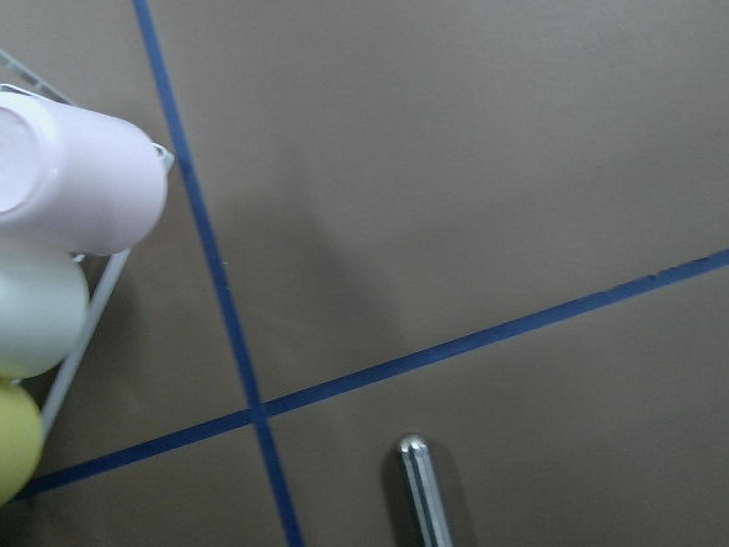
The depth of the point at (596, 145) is 377 mm.
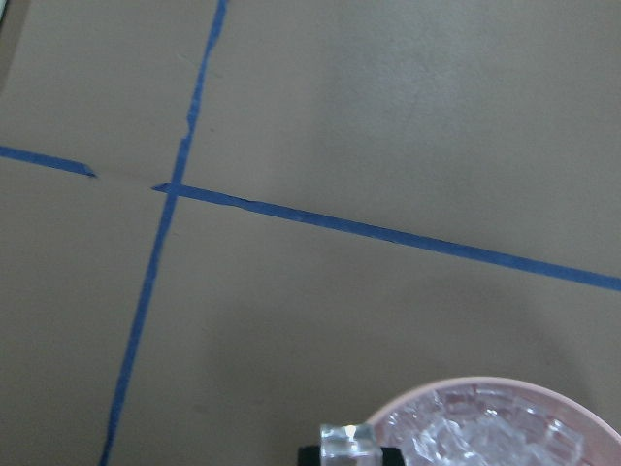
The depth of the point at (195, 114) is 406 mm.
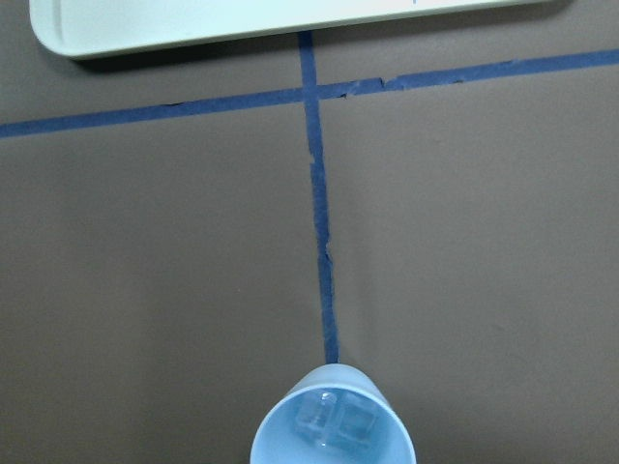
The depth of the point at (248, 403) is 311 mm.
